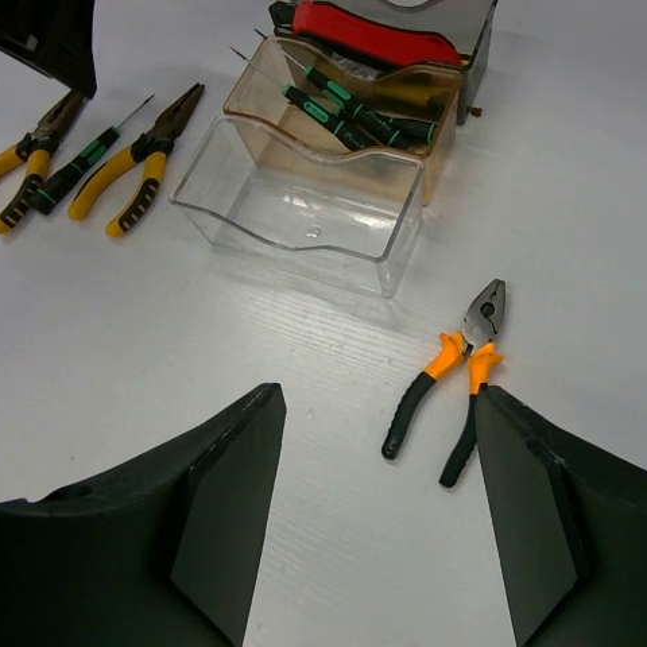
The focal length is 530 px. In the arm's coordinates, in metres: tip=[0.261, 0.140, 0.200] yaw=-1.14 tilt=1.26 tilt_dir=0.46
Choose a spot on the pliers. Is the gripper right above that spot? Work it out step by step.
Pliers: at (472, 344)
Where the gripper would land: (413, 479)
Offset right in the picture ≈ 0.041 m
Offset up in the picture ≈ 0.085 m
Picture right, in the arm's axes = (cos(yaw), sin(yaw)) = (cos(-1.14), sin(-1.14)) = (0.418, -0.909)
Picture up, in the arm's axes = (-sin(yaw), cos(yaw)) = (0.909, 0.418)
Move = offset right × picture right + offset up × picture up = 0.041 × (0.418, -0.909) + 0.085 × (0.909, 0.418) = (0.094, -0.002) m
New position = tip + move = (0.261, 0.140) + (0.094, -0.002) = (0.355, 0.138) m
Length of the move = √(0.094² + (-0.002)²) = 0.094 m
Lined up (within 0.02 m)? 0.094 ≥ 0.02, so no
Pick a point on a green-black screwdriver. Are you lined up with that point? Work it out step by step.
Green-black screwdriver: at (59, 185)
Where the gripper would land: (413, 479)
Offset right in the picture ≈ -0.289 m
Offset up in the picture ≈ 0.237 m
Picture right, in the arm's axes = (cos(yaw), sin(yaw)) = (cos(-1.14), sin(-1.14)) = (0.418, -0.909)
Picture up, in the arm's axes = (-sin(yaw), cos(yaw)) = (0.909, 0.418)
Move = offset right × picture right + offset up × picture up = -0.289 × (0.418, -0.909) + 0.237 × (0.909, 0.418) = (0.095, 0.362) m
New position = tip + move = (0.261, 0.140) + (0.095, 0.362) = (0.356, 0.502) m
Length of the move = √(0.095² + 0.362²) = 0.374 m
Lined up (within 0.02 m)? 0.374 ≥ 0.02, so no
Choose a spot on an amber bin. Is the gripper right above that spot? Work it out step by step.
Amber bin: at (415, 90)
Where the gripper would land: (413, 479)
Offset right in the picture ≈ 0.011 m
Offset up in the picture ≈ 0.285 m
Picture right, in the arm's axes = (cos(yaw), sin(yaw)) = (cos(-1.14), sin(-1.14)) = (0.418, -0.909)
Picture up, in the arm's axes = (-sin(yaw), cos(yaw)) = (0.909, 0.418)
Move = offset right × picture right + offset up × picture up = 0.011 × (0.418, -0.909) + 0.285 × (0.909, 0.418) = (0.264, 0.109) m
New position = tip + move = (0.261, 0.140) + (0.264, 0.109) = (0.525, 0.249) m
Length of the move = √(0.264² + 0.109²) = 0.286 m
Lined up (within 0.02 m)? 0.286 ≥ 0.02, so no
